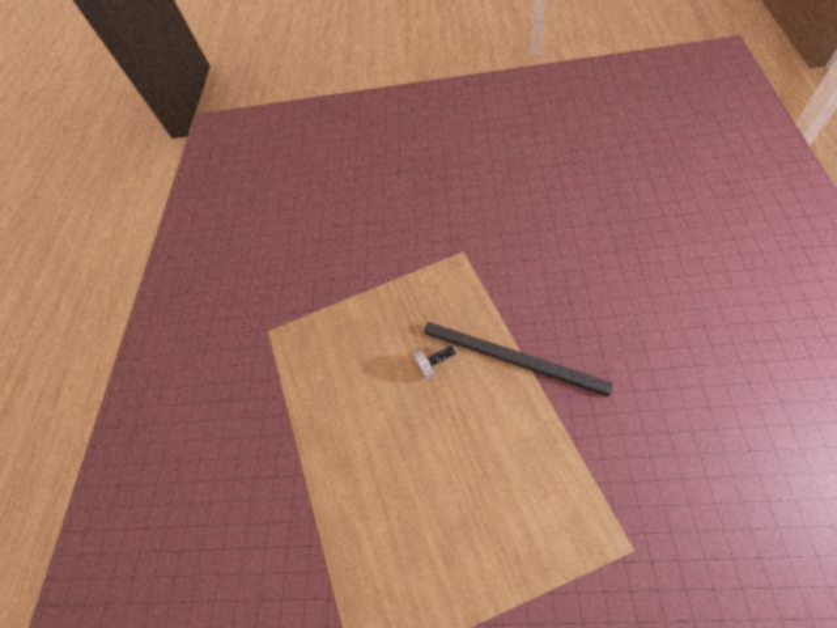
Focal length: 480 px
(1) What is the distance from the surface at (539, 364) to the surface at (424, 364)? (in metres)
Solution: 0.143
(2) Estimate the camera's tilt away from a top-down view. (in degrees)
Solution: 31
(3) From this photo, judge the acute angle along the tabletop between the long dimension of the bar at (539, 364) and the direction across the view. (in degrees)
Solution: 25
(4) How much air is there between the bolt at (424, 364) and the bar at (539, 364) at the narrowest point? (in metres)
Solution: 0.010
